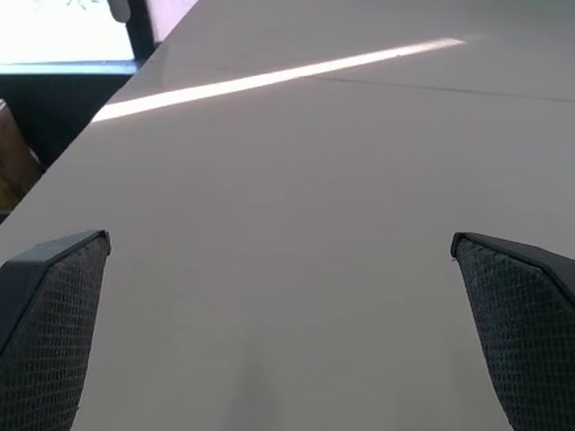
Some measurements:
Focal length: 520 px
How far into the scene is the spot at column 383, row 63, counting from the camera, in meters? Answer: 0.357 meters, roughly.
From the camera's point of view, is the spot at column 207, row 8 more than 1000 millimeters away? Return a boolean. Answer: false
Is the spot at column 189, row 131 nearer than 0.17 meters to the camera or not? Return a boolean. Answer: false
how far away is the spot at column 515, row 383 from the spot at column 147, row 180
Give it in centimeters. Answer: Estimated: 23.3 centimeters.
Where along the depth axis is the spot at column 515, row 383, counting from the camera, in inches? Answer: Looks like 3.4 inches.
